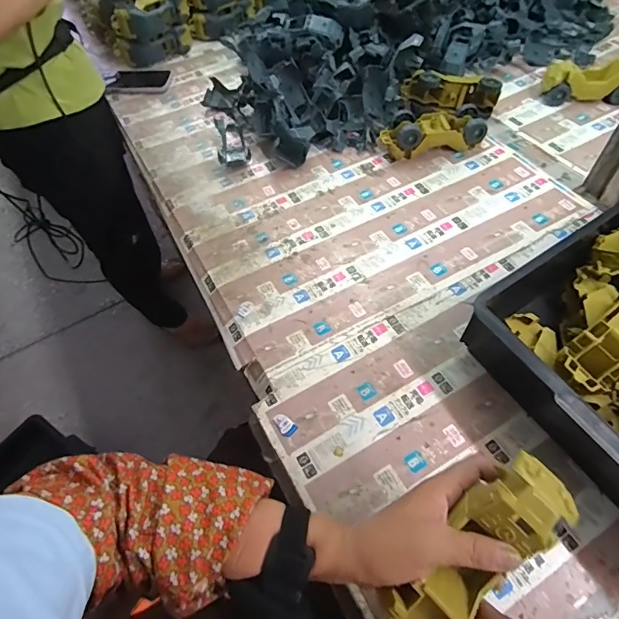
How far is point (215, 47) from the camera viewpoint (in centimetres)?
102.4

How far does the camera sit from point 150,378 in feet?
4.397

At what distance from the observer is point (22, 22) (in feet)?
2.062

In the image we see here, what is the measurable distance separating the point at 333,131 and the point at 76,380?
1092mm

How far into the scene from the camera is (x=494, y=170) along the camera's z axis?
70.9cm

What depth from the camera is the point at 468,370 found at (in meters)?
0.525

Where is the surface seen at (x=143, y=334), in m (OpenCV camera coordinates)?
(-0.537, 0.082, 1.372)

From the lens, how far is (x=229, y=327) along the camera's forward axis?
58.5 centimetres

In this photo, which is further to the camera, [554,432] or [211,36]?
[211,36]

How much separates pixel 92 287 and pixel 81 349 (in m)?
0.263

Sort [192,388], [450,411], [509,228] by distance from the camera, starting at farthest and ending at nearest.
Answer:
1. [192,388]
2. [509,228]
3. [450,411]

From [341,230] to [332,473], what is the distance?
1.186 ft

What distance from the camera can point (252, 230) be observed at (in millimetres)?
673

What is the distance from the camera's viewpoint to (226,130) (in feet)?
2.614

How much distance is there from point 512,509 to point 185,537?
0.790ft

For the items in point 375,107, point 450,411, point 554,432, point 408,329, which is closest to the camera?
point 554,432

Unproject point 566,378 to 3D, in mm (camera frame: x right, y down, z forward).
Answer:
(259, 69, 429)

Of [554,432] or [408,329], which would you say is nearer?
[554,432]

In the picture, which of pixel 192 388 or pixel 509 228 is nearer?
pixel 509 228

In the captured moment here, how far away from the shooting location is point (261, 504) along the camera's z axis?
1.125 feet

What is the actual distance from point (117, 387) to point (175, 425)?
222 millimetres

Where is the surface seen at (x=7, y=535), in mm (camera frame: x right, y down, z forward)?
(-182, 137, 257)

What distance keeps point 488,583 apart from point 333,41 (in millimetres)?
821
